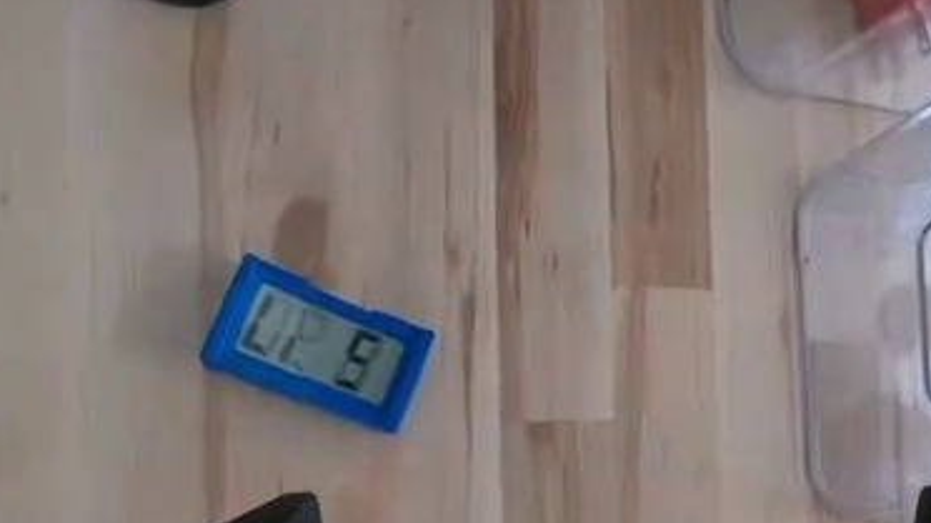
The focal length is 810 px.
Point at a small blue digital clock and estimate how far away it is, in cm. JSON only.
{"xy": [319, 341], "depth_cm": 24.9}
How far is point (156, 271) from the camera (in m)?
0.243
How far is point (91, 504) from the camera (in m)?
0.233
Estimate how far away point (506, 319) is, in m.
0.284
